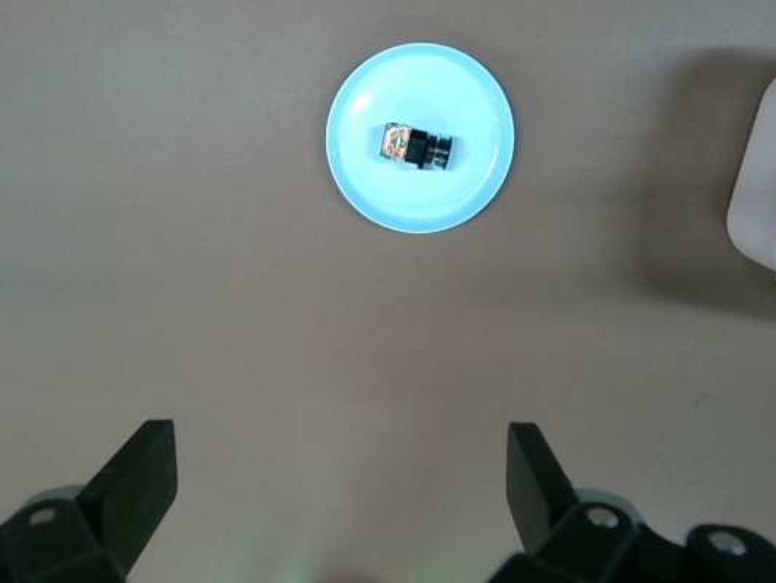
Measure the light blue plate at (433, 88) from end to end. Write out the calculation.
Real span ≈ 18.4 cm
Edges: (420, 44), (420, 232)
Span in pixels = 232 - 44 = 188 px
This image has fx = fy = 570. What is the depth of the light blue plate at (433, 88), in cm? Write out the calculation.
Distance = focal length * real span / span in pixels = 570 * 18.4 / 188 = 55.8 cm
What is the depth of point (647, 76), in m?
0.545
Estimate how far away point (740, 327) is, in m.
0.586
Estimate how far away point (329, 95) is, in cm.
57.4
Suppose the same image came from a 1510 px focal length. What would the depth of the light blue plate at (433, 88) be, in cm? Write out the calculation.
Distance = focal length * real span / span in pixels = 1510 * 18.4 / 188 = 147.8 cm
